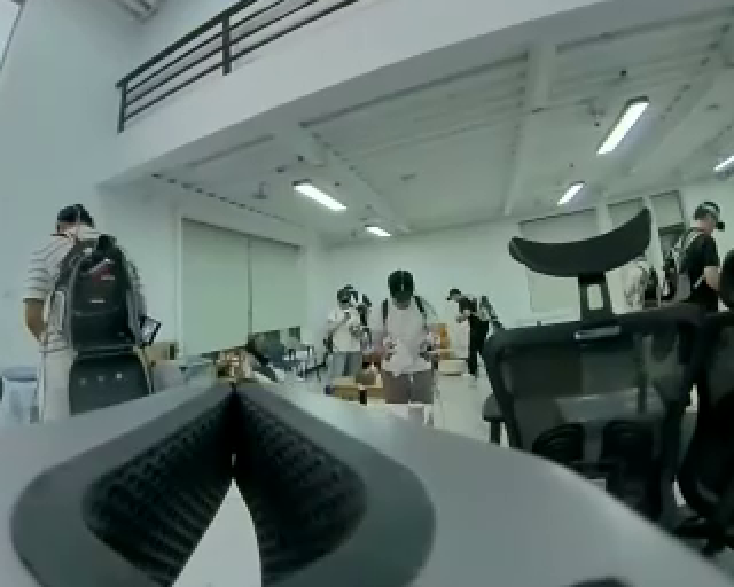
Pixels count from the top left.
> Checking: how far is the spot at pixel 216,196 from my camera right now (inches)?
164.3in
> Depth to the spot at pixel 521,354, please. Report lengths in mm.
872mm
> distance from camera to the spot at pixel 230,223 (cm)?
471.9cm
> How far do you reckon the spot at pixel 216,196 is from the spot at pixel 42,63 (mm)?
2726mm
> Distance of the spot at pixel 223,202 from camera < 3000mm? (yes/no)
no
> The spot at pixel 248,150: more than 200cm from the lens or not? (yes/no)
yes
